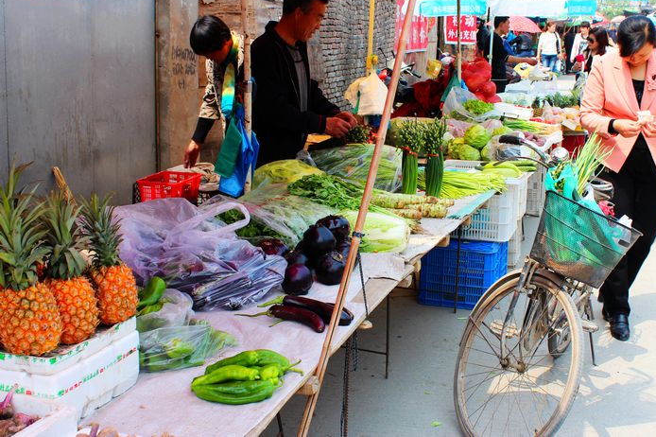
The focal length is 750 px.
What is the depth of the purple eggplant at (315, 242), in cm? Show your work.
Edge pixels: (300, 249), (332, 232)
Actual size ≈ 18.1 cm
Apparent size = √((332 − 300)² + (249 − 232)²) = 36 px
Distance = focal length × actual size / apparent size = 750 × 18.1 / 36 = 377.1 cm
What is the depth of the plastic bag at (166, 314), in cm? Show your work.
Edge pixels: (136, 318), (192, 308)
Actual size ≈ 22.5 cm
Apparent size = √((192 − 136)² + (318 − 308)²) = 57 px
Distance = focal length × actual size / apparent size = 750 × 22.5 / 57 = 296.1 cm
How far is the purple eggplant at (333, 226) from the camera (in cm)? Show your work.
Edge pixels: (323, 217), (347, 239)
Actual size ≈ 17.5 cm
Apparent size = √((347 − 323)² + (239 − 217)²) = 33 px
Distance = focal length × actual size / apparent size = 750 × 17.5 / 33 = 397.7 cm
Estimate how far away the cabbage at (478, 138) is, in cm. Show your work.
Edge pixels: (466, 129), (487, 143)
Actual size ≈ 23.4 cm
Apparent size = √((487 − 466)² + (143 − 129)²) = 25 px
Distance = focal length × actual size / apparent size = 750 × 23.4 / 25 = 702.0 cm
